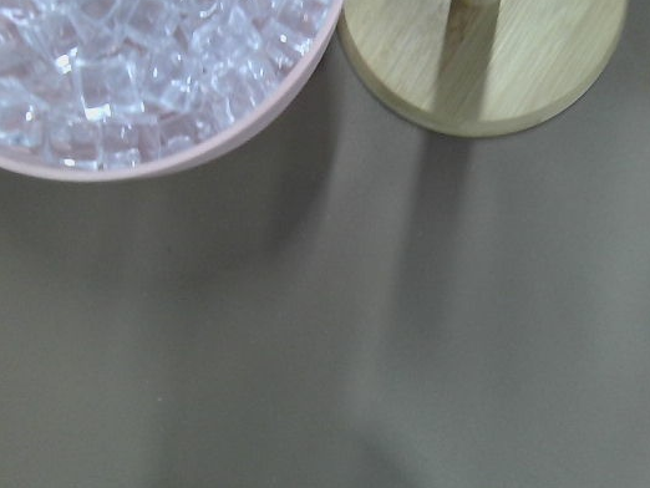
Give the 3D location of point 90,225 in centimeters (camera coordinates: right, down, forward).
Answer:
(-12.5, -1.0, 31.0)

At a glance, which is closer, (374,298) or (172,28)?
(172,28)

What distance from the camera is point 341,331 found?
299 mm

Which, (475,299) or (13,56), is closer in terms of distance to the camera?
(13,56)

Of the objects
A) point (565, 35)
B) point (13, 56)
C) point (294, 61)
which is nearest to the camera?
point (294, 61)

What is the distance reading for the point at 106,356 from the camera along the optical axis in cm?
30.7

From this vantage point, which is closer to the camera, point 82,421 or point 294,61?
point 294,61

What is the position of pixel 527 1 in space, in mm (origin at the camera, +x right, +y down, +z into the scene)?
(104, -124, 289)

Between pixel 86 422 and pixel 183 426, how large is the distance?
0.05 m

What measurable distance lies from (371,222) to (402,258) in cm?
2.5

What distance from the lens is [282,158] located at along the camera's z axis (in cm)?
30.5

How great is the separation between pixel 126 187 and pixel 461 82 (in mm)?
185

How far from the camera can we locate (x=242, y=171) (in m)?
0.31

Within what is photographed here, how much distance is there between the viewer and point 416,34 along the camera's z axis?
29.3 cm

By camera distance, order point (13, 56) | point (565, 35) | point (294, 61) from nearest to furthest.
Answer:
point (294, 61), point (13, 56), point (565, 35)

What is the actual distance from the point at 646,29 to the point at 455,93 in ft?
0.36

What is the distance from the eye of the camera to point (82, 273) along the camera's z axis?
0.31 metres

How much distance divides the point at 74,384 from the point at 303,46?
210 mm

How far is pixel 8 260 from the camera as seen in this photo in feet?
1.02

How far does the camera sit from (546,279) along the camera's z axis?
0.962ft

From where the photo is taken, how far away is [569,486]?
288mm

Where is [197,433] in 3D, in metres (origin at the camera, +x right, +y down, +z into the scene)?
(-0.066, 0.098, 0.302)

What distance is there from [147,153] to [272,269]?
92 mm
